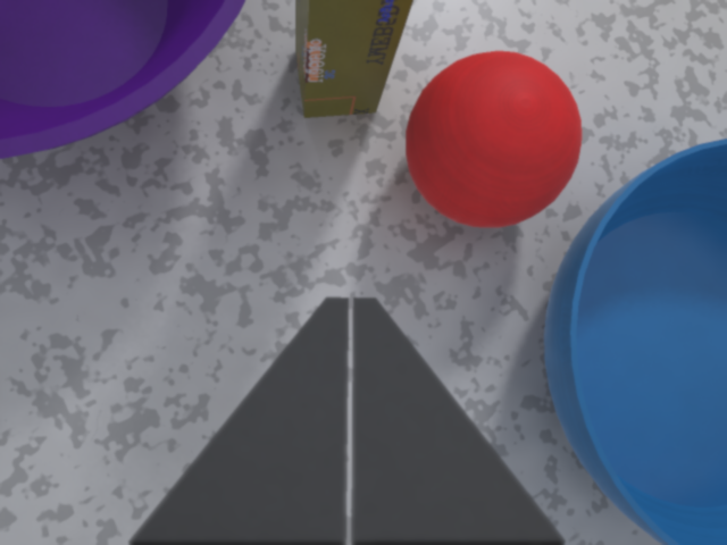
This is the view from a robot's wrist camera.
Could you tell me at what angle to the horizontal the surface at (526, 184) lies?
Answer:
50 deg
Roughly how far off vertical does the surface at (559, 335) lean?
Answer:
3 deg
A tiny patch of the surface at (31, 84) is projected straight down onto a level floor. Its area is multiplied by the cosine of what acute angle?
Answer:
0 deg
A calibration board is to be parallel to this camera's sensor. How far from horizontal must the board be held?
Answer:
12 deg
